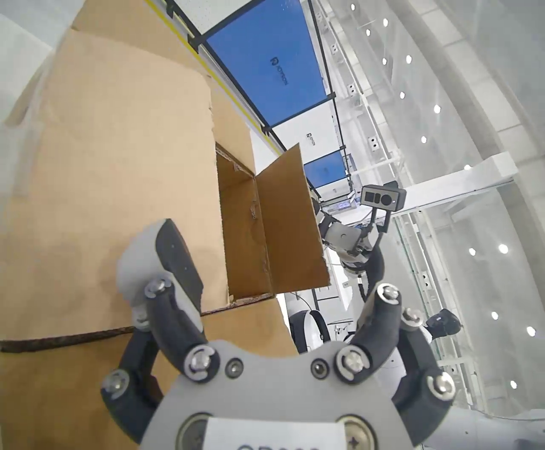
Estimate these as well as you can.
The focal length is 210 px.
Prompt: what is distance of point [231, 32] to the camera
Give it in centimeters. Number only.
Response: 183.7

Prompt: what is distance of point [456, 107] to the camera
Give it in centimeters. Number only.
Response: 414.1

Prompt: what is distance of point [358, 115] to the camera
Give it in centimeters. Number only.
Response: 548.9

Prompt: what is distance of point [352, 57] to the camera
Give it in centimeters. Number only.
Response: 539.6

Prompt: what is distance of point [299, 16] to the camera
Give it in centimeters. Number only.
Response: 180.9

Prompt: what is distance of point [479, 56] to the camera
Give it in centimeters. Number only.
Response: 350.3

